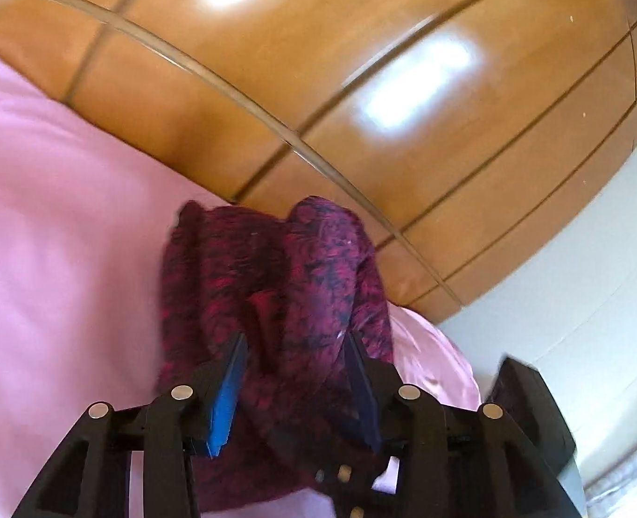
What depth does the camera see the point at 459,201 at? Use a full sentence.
The point at 459,201 lies at roughly 66.3 cm from the camera.
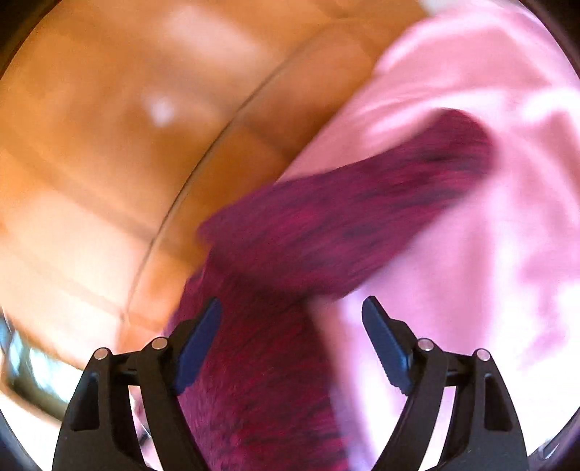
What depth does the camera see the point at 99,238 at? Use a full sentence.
The point at 99,238 lies at roughly 47.9 cm from the camera.
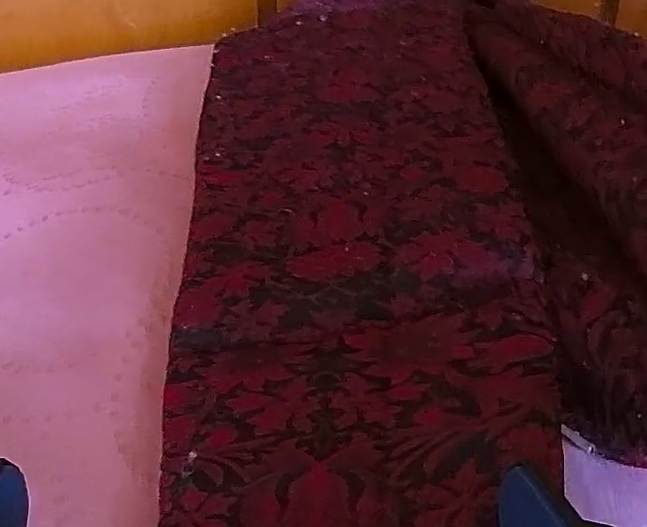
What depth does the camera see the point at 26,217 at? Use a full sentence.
The point at 26,217 lies at roughly 29.6 cm from the camera.
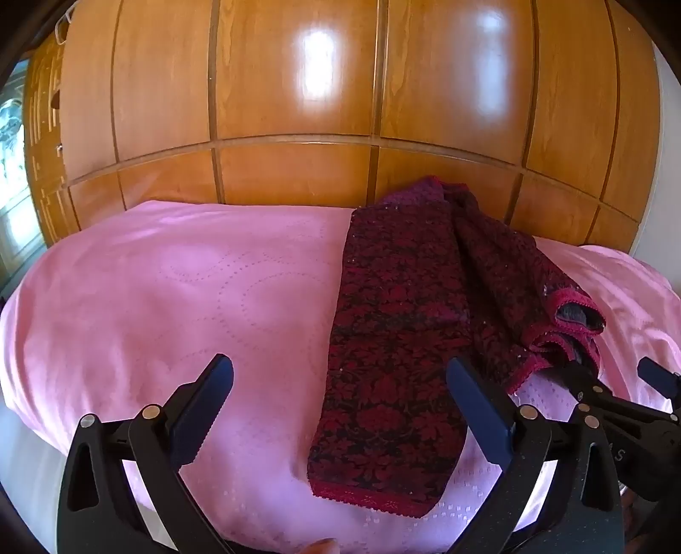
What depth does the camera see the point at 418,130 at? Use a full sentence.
The point at 418,130 lies at roughly 49.1 cm from the camera.
